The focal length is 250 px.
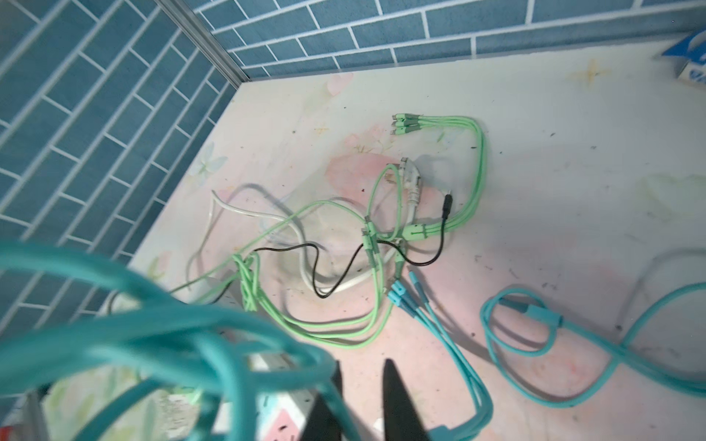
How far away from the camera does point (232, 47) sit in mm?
568

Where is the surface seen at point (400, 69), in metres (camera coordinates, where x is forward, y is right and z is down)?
(0.376, 0.064, -0.228)

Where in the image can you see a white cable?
[213,213]

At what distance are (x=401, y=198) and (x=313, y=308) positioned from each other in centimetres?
15.5

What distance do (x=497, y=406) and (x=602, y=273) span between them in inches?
4.88

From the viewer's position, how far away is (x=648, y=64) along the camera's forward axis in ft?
0.764

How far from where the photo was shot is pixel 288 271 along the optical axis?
318mm

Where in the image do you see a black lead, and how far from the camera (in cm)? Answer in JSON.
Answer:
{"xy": [447, 206], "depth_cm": 24.0}

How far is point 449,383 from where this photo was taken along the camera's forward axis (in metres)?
0.203

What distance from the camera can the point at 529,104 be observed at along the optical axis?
10.51 inches

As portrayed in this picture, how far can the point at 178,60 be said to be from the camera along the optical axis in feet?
1.781

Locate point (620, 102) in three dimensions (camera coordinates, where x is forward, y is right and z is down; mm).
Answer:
(230, 242, -112)

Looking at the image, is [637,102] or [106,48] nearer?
[637,102]

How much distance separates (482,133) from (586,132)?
8.8 cm

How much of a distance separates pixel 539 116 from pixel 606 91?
0.057 metres

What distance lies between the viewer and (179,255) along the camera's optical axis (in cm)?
43.5

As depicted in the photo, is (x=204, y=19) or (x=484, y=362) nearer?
(x=484, y=362)

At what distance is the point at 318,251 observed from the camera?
310mm
